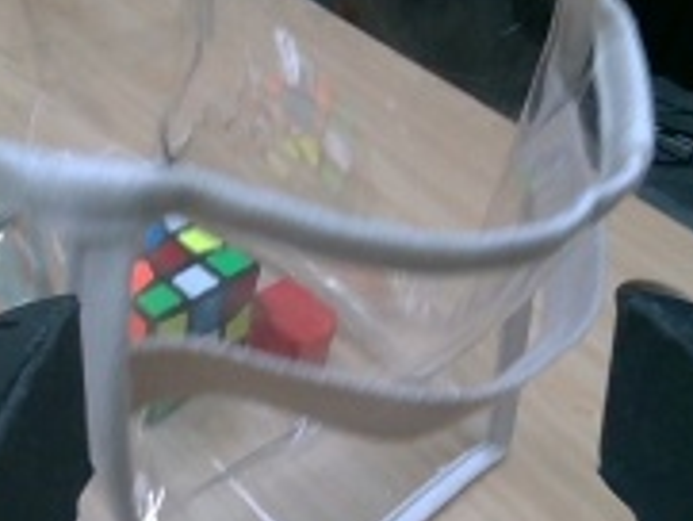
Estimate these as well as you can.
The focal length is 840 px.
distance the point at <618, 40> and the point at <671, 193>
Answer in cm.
176.2 cm

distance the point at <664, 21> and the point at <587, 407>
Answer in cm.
205.1 cm

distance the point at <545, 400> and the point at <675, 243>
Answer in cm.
17.4 cm

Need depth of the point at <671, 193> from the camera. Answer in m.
1.840 m

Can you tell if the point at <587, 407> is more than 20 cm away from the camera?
yes

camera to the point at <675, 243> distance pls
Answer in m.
0.504 m

